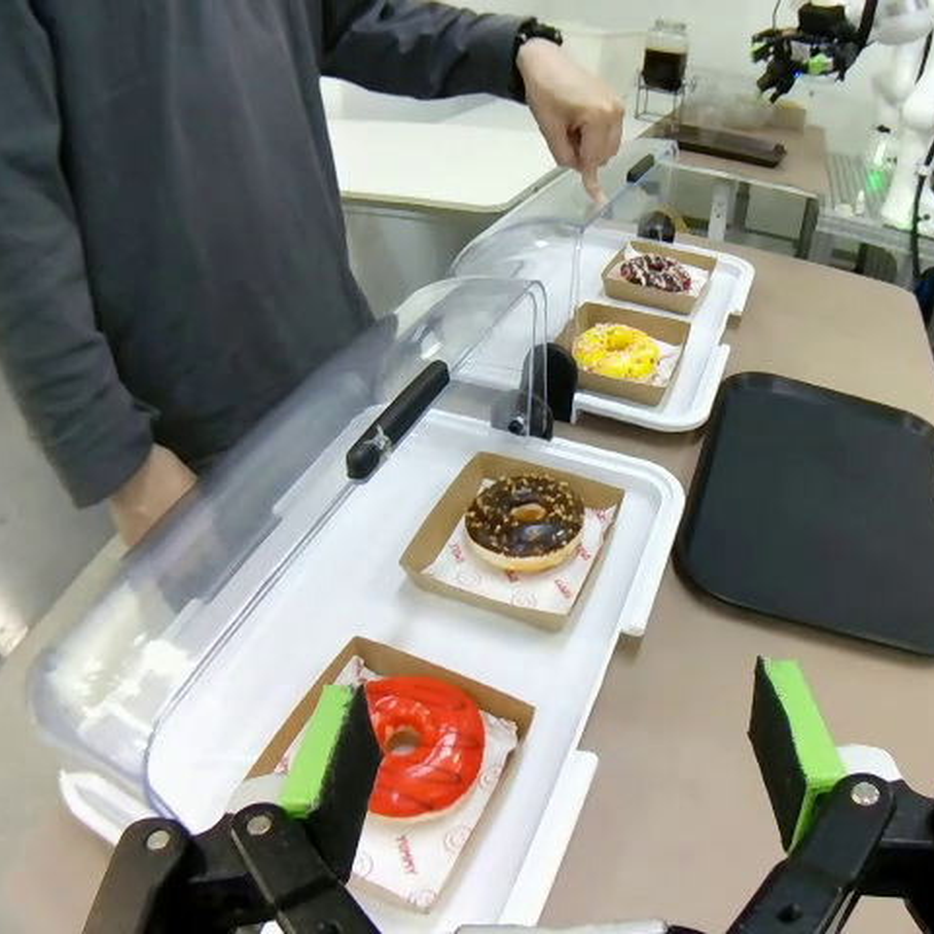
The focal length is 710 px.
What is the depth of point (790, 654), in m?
0.481
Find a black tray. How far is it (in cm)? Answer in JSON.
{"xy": [824, 524], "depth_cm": 58.8}
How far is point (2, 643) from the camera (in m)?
1.401
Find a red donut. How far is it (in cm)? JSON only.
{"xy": [421, 783], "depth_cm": 37.2}
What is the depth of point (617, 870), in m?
0.363
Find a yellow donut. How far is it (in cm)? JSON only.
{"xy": [621, 351], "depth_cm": 73.7}
